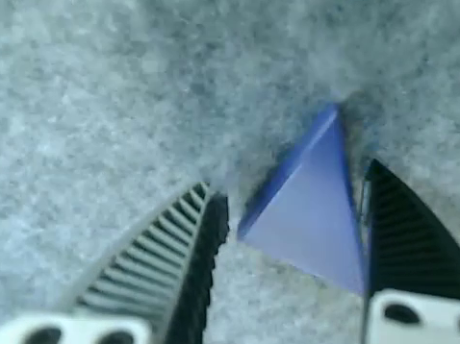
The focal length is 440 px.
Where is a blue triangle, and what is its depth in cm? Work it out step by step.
Pixel: (300, 220)
Edge pixels: (243, 216), (351, 198)
Size in pixels = √((351 − 243)² + (216 − 198)²) = 109 px
Physical size ≈ 3.0 cm
Depth = focal length × physical size ÷ size in pixels = 440 × 3.0 ÷ 109 = 12.1 cm
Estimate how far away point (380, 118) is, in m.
0.108
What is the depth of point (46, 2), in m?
0.094
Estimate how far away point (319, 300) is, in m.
0.138
